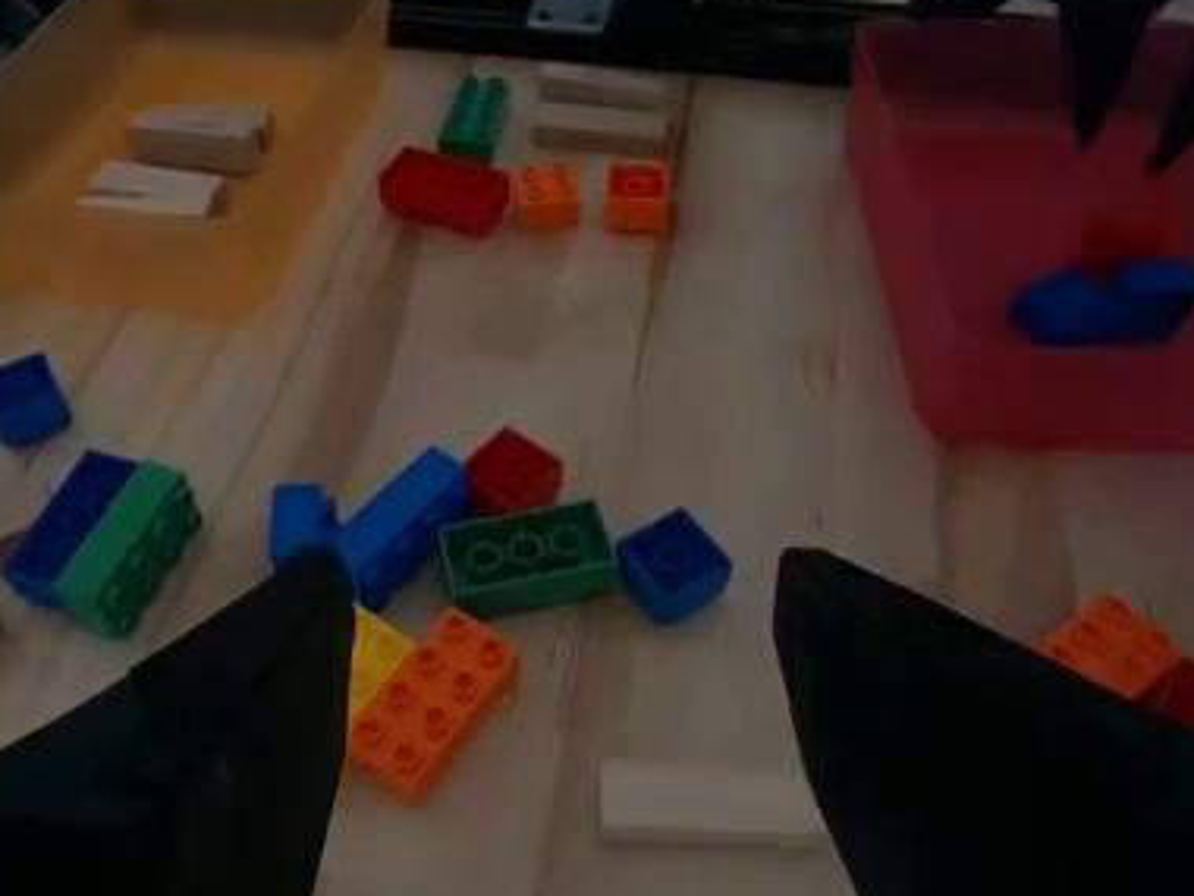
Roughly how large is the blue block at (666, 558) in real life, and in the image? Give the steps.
Real size ~ 3.7 cm
Endpoints: (644, 527), (701, 606)
Size in the image = sqrt((701 - 644)**2 + (606 - 527)**2) = 97 px
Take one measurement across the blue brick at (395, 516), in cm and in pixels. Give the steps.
Real size ~ 3.2 cm
Endpoints: (375, 494), (430, 555)
Size in the image = sqrt((430 - 375)**2 + (555 - 494)**2) = 82 px
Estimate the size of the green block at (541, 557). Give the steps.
Real size ~ 6.5 cm
Endpoints: (446, 575), (610, 545)
Size in the image = sqrt((610 - 446)**2 + (575 - 545)**2) = 167 px
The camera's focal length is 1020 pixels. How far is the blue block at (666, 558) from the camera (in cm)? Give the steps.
Depth = focal length * real size / size in the image = 1020 * 3.7 / 97 = 38.9 cm
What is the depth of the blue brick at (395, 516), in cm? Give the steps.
Depth = focal length * real size / size in the image = 1020 * 3.2 / 82 = 39.8 cm
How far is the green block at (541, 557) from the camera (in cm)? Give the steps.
Depth = focal length * real size / size in the image = 1020 * 6.5 / 167 = 39.7 cm
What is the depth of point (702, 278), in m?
0.52
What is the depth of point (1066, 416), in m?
0.42
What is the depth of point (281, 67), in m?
0.66
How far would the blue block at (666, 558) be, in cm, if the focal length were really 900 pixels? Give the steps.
Depth = focal length * real size / size in the image = 900 * 3.7 / 97 = 34.3 cm
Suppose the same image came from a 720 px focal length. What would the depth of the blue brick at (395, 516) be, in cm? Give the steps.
Depth = focal length * real size / size in the image = 720 * 3.2 / 82 = 28.1 cm
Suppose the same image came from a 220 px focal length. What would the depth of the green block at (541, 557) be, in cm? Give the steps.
Depth = focal length * real size / size in the image = 220 * 6.5 / 167 = 8.6 cm
